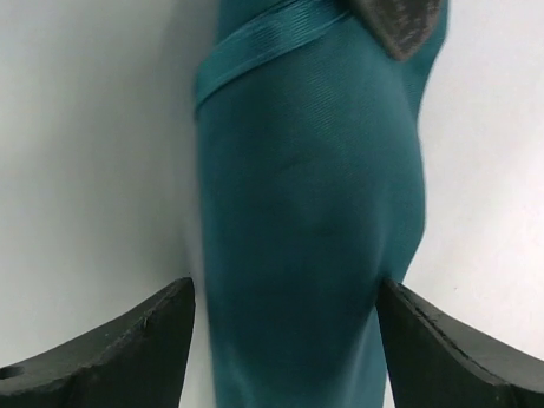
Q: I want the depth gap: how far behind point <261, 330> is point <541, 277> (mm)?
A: 73
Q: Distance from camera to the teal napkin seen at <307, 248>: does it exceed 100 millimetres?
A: yes
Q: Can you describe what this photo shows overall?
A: A folded or rolled piece of teal fabric lies on a plain white surface, seen up close. Two dark gripper fingers come in from the lower left and lower right, and part of a dark, speckled object is visible at the top.
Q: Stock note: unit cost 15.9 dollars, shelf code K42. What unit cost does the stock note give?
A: The stock note gives a unit cost of 15.9 dollars.
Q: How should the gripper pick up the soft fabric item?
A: Pinch it gently across its sides.
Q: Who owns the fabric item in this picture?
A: Can't tell from the photo.
